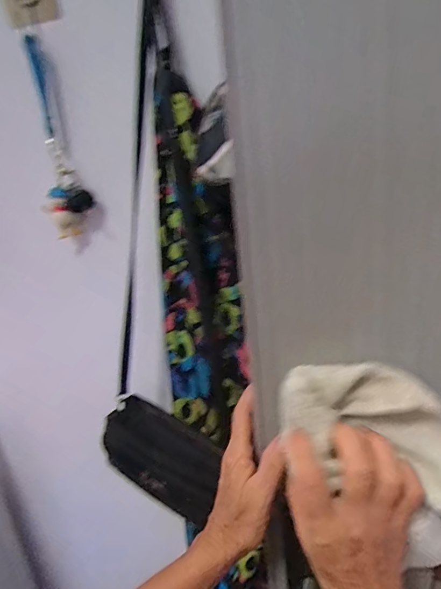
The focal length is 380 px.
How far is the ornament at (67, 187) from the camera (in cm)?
46.2
